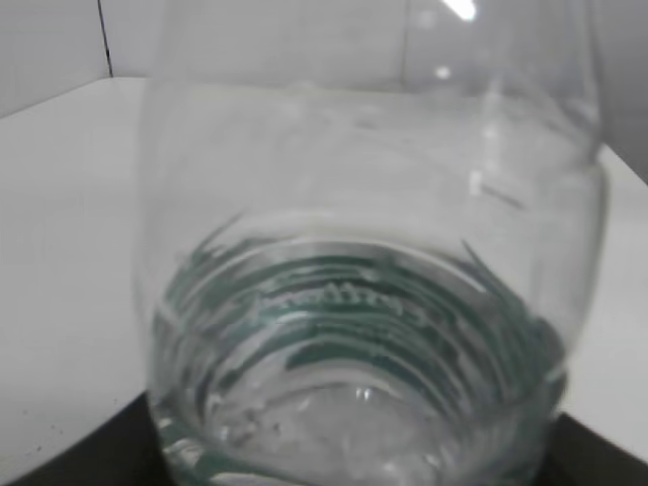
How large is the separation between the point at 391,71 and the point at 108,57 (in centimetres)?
38.3

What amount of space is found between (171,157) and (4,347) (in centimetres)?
20.4

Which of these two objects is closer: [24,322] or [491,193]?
[24,322]

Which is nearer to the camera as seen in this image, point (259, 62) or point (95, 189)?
point (95, 189)

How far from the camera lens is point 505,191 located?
1.198ft

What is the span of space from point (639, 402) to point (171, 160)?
0.330m

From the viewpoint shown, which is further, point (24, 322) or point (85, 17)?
point (85, 17)

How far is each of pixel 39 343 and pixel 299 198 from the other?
0.178 m

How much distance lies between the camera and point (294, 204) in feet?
1.107

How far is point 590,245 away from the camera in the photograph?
11.98 inches

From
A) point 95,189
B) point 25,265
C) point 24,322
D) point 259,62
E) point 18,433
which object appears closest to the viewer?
point 18,433

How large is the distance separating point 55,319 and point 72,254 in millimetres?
58

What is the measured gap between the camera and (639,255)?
0.301m

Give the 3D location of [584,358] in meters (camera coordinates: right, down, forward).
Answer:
(0.115, 0.059, 0.223)

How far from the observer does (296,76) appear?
508mm

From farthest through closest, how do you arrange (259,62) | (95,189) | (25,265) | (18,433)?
(259,62) > (95,189) > (25,265) > (18,433)

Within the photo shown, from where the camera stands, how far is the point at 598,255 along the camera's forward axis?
0.297 meters

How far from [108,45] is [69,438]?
0.596m

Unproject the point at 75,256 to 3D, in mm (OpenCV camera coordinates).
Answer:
(-140, 17, 283)

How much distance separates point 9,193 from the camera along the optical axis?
350 mm

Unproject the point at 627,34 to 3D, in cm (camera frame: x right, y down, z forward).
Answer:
(31.2, -19.7, 51.6)

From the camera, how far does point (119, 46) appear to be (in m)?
0.657

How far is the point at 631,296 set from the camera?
26.5cm
